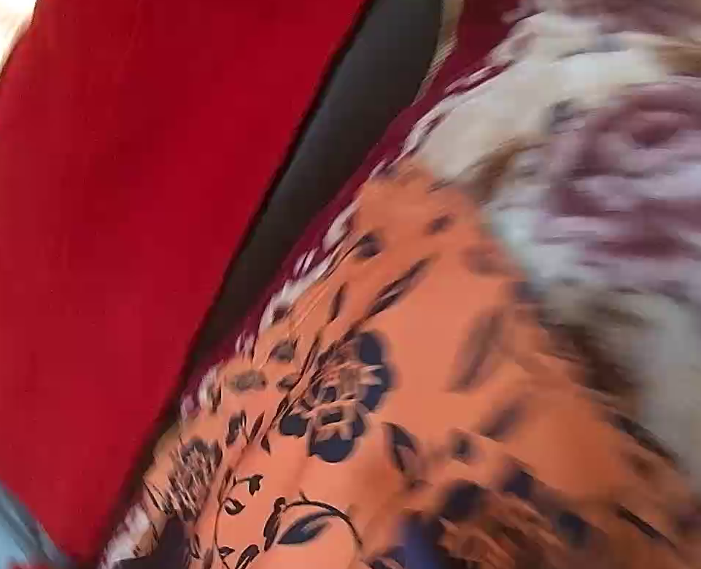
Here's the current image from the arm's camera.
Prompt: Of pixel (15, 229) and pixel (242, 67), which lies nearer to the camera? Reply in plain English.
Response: When pixel (15, 229) and pixel (242, 67) are compared by distance to the camera, the closer is pixel (242, 67).

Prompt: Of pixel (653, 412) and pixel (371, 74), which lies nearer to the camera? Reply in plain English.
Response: When pixel (653, 412) and pixel (371, 74) are compared by distance to the camera, the closer is pixel (653, 412).

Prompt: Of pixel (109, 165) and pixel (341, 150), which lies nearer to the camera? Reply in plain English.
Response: When pixel (109, 165) and pixel (341, 150) are compared by distance to the camera, the closer is pixel (341, 150).

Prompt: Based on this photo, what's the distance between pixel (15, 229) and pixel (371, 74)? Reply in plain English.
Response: The distance of pixel (15, 229) from pixel (371, 74) is about 56.3 centimeters.

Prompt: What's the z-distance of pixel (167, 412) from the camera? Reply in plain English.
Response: Along the camera's viewing axis, pixel (167, 412) is 58.1 centimeters out.

